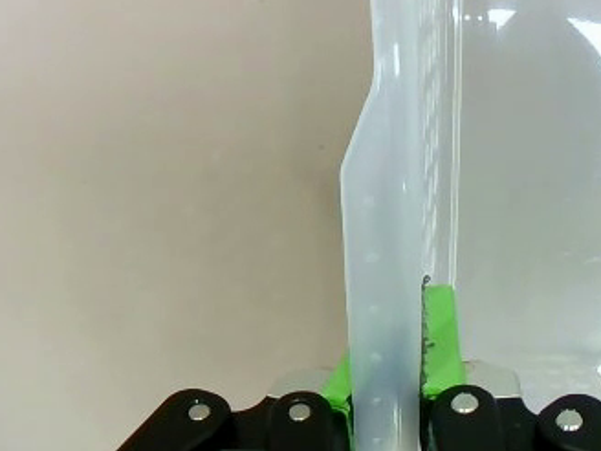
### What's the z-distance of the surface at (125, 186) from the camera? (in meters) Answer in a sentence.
The camera sees the surface at (125, 186) at a depth of 0.264 meters.

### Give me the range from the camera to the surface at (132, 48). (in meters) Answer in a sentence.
The camera sees the surface at (132, 48) at a depth of 0.238 meters.

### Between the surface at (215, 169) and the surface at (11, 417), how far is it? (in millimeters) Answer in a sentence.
The distance of the surface at (11, 417) from the surface at (215, 169) is about 231 millimeters.

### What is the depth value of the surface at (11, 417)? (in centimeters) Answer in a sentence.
The distance from the camera to the surface at (11, 417) is 36.4 centimeters.

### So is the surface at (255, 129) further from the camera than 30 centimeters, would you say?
No.

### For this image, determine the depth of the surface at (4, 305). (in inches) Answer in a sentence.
Relative to the camera, the surface at (4, 305) sits at a depth of 12.7 inches.

